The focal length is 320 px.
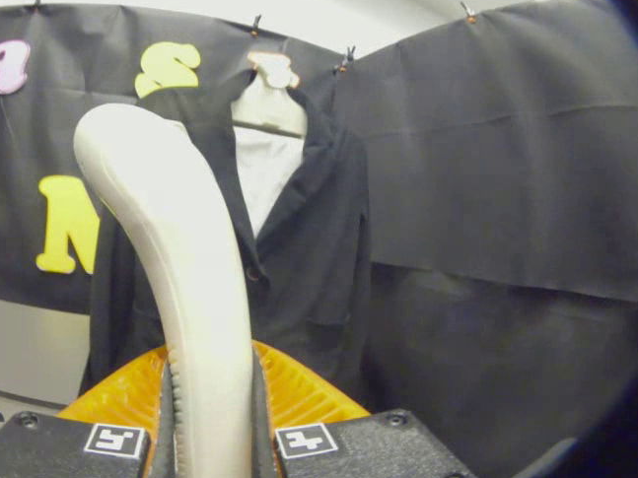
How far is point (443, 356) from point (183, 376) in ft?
1.315

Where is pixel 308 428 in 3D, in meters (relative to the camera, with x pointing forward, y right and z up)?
(0.072, 0.002, -0.059)

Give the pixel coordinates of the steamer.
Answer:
[181, 274]

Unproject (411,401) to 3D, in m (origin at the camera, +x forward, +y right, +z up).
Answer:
(0.414, 0.166, -0.281)

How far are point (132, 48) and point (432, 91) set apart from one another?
60.9cm

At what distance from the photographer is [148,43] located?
1.614 feet

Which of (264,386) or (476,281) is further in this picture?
(476,281)

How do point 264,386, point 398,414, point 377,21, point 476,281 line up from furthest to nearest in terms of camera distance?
point 377,21
point 476,281
point 264,386
point 398,414

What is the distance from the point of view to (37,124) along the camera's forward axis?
396 millimetres

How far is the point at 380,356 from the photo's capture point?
48.6 centimetres

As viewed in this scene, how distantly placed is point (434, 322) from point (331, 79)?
1.991 ft

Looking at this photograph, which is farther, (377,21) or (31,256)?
(377,21)

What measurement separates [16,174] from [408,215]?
2.340 ft

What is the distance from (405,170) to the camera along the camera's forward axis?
1.548ft

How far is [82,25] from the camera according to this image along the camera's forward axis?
15.51 inches

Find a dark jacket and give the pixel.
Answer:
[315,253]

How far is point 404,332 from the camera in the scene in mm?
456

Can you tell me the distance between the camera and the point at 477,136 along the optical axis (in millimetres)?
368

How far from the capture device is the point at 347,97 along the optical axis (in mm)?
582
